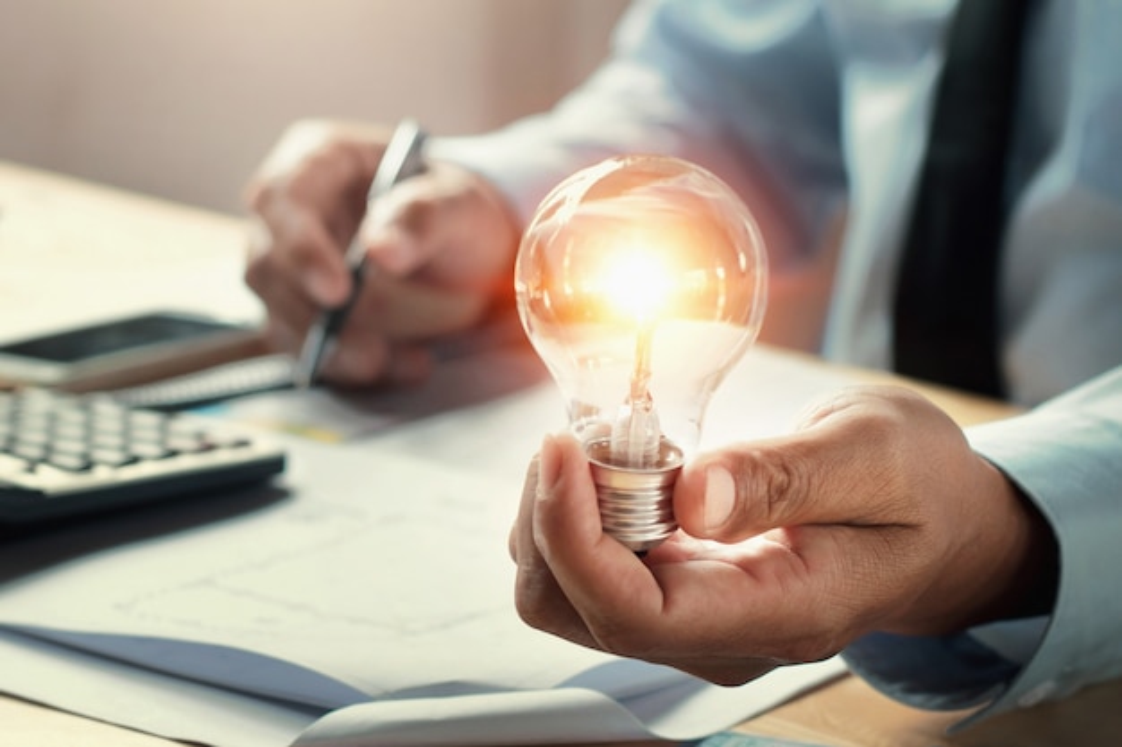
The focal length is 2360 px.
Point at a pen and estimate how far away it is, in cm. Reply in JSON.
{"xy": [382, 181], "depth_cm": 86.9}
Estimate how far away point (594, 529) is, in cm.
45.4
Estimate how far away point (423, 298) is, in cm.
87.3
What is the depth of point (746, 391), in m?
0.796
